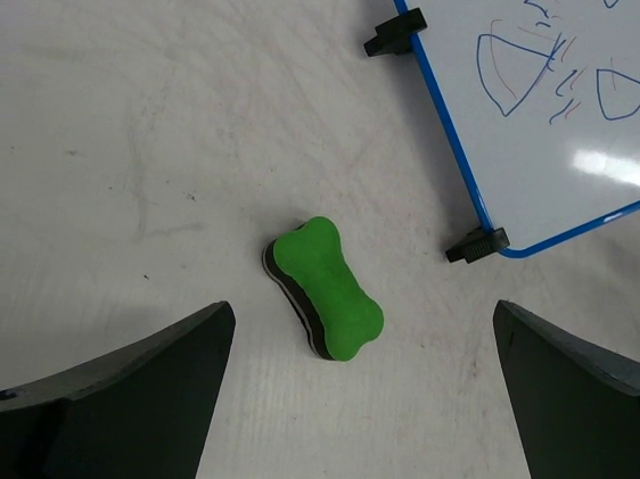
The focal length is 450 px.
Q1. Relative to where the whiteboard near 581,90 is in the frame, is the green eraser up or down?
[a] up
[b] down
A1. [b] down

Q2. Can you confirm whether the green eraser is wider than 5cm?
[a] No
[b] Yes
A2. [a] No

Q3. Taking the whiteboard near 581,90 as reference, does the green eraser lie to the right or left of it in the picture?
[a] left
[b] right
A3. [a] left

